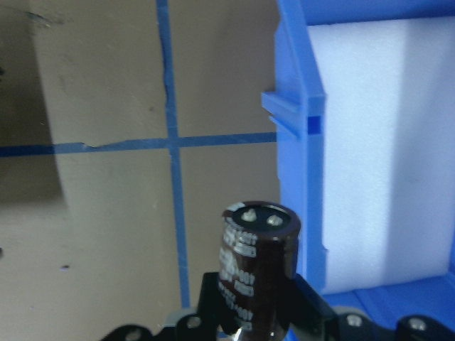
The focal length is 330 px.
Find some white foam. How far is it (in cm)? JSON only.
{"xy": [387, 71], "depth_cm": 30.3}
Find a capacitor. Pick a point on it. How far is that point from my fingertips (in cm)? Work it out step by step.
Where the fingertips would meet: at (254, 291), depth ≈ 16.0 cm
Capacitor: at (259, 241), depth ≈ 11.6 cm
Forward = object depth − fingertip depth = 11.6 − 16.0 = -4.4 cm
Right of the fingertips ≈ -0.1 cm
Down from the fingertips ≈ -3.4 cm
Straight-line distance = √(forward² + right² + down²) = √((-4.4)² + (-0.1)² + (-3.4)²) = 5.6 cm
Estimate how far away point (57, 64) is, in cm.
28.8
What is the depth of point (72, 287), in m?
0.359
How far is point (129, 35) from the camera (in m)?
0.286
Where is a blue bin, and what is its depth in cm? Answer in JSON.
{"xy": [286, 106], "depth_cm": 24.2}
